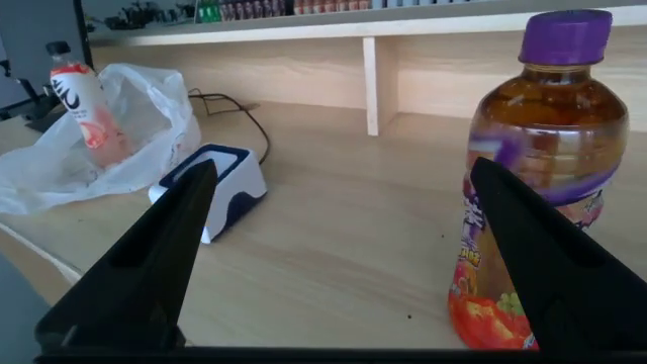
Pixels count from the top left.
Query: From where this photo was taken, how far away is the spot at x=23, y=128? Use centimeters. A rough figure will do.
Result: It's about 90 cm away.
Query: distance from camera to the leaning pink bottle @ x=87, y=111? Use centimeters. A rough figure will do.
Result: The depth is 57 cm.
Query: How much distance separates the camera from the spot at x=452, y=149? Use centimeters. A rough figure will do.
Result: Its depth is about 48 cm.
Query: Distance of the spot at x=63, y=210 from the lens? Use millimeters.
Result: The spot at x=63, y=210 sits about 503 mm away.
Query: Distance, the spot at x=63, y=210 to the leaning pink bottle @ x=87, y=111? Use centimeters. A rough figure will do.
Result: The distance is about 18 cm.
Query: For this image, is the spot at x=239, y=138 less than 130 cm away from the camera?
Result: Yes
